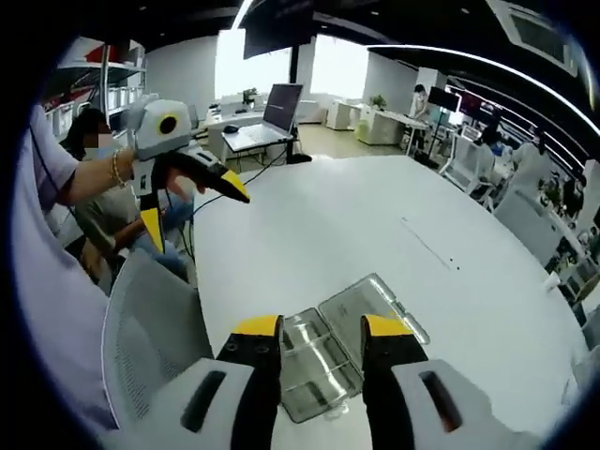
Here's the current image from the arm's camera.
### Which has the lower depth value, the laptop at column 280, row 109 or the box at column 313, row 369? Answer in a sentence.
The closer one is the box.

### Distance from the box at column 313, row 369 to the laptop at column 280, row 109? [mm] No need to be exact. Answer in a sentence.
It comes to 980 mm.

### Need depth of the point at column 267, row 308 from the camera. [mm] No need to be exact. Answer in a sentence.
It's about 339 mm away.

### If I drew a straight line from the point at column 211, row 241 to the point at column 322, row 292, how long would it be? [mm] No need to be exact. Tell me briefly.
Roughly 302 mm in a straight line.

